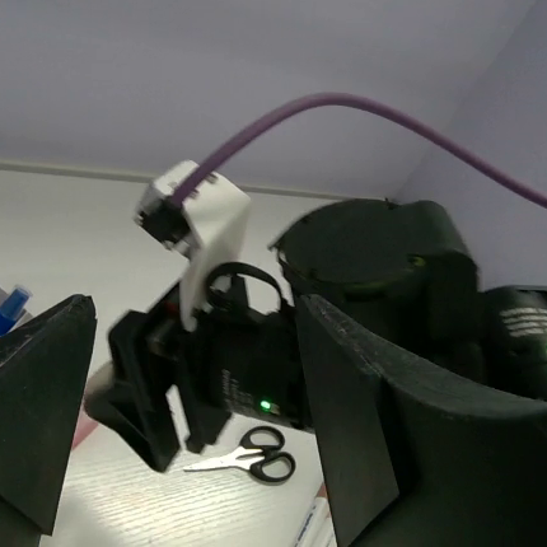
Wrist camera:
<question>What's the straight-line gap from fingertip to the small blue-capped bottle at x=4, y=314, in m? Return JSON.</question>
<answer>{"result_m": 0.299}</answer>
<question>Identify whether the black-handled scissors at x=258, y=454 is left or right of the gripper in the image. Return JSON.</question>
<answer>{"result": "right"}</answer>
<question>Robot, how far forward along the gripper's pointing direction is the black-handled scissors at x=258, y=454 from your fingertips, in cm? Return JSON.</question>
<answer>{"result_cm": 7.2}</answer>
